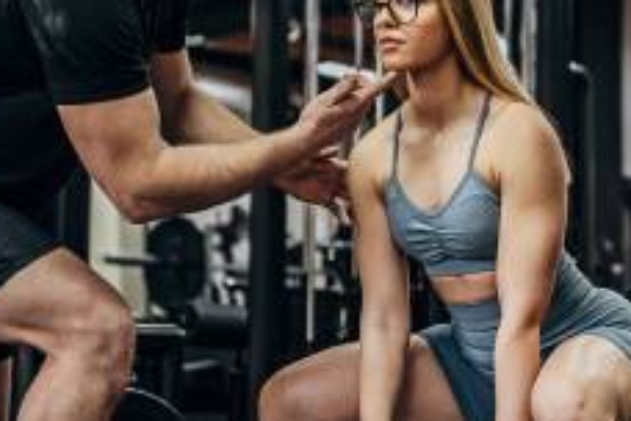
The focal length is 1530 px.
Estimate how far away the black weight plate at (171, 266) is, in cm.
625.4
